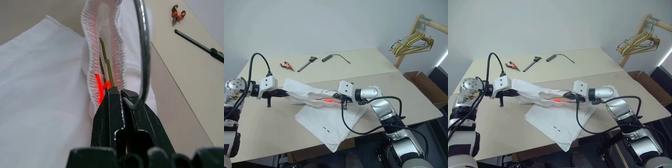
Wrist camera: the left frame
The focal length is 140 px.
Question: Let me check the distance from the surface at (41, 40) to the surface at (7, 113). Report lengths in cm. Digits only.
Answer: 12.1

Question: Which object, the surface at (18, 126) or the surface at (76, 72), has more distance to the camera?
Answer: surface at (76, 72)

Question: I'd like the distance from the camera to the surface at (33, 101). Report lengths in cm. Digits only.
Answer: 16.6

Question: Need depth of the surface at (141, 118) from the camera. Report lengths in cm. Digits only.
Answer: 6.2

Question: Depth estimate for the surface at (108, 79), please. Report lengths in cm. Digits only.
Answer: 15.0

